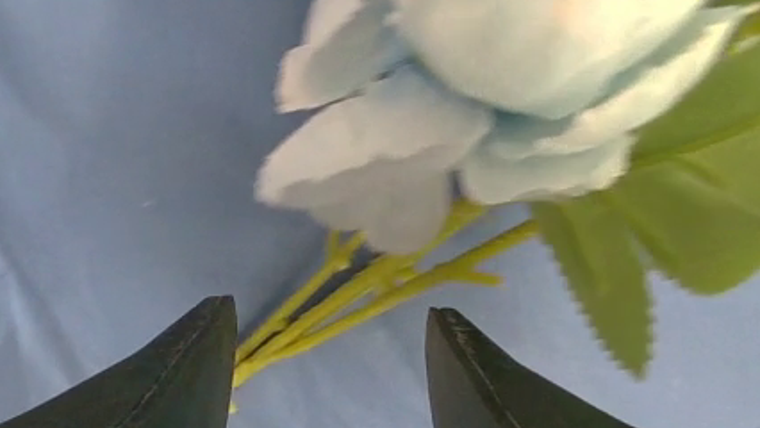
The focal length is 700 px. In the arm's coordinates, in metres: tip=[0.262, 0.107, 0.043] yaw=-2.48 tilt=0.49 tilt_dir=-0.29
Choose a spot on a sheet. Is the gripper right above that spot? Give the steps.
Sheet: pixel (36, 20)
Spot straight below the gripper: (358, 275)
Offset right in the picture ≈ -0.083 m
Offset up in the picture ≈ 0.055 m
Picture right, in the arm's axes = (cos(yaw), sin(yaw)) = (cos(-2.48), sin(-2.48)) = (-0.789, -0.614)
Picture up, in the arm's axes = (-sin(yaw), cos(yaw)) = (0.614, -0.789)
Move = offset right × picture right + offset up × picture up = -0.083 × (-0.789, -0.614) + 0.055 × (0.614, -0.789) = (0.099, 0.008) m
Target = tip + move = (0.262, 0.107) + (0.099, 0.008) = (0.361, 0.115) m
Length of the move = √(0.099² + 0.008²) = 0.099 m
Lined up (within 0.02 m)? 0.099 ≥ 0.02, so no
